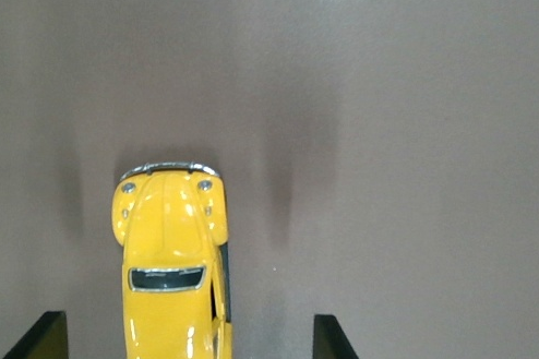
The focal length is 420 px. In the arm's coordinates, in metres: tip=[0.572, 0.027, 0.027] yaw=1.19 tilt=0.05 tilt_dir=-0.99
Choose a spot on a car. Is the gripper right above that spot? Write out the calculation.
Car: at (174, 289)
Spot straight below the gripper: (194, 323)
Error right in the image ≈ -0.006 m
Error up in the image ≈ 0.018 m
Image right, in the arm's axes = (cos(yaw), sin(yaw)) = (cos(1.19), sin(1.19)) = (0.372, 0.928)
Image up, in the arm's axes = (-sin(yaw), cos(yaw)) = (-0.928, 0.372)
Move = error right × image right + error up × image up = -0.006 × (0.372, 0.928) + 0.018 × (-0.928, 0.372) = (-0.019, 0.001) m
New position = tip + move = (0.572, 0.027) + (-0.019, 0.001) = (0.553, 0.028) m
Distance to move = √((-0.019)² + 0.001²) = 0.019 m
Lined up (within 0.02 m)? 0.019 < 0.02, so yes
